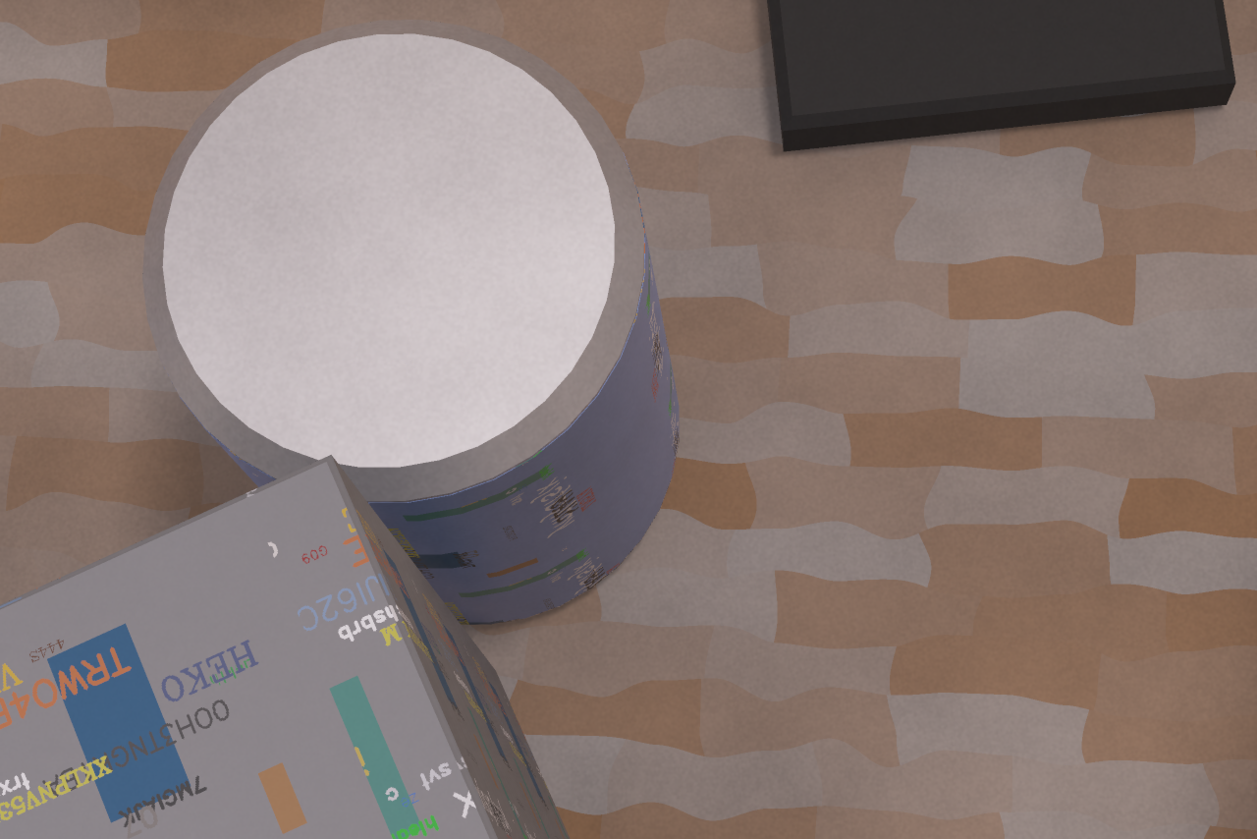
Q1. Pick the nearer of pixel x=346, y=313 and pixel x=349, y=773.
A1. pixel x=349, y=773

Q2. What depth would a depth sensor at the camera report for the can at x=425, y=304 in centimetres?
A2. 37.0cm

Q3. quick q: pixel x=878, y=787 farther from cam than pixel x=572, y=359? Return a boolean.
A3. true

Q4. the depth at pixel x=791, y=95 in centimetres?
A4. 47.5cm

Q5. Does pixel x=989, y=439 lie beyond 26cm of the camera? Return a boolean.
A5. true

Q6. What distance separates pixel x=393, y=164 from the camera in centimetres?
A6. 37.5cm

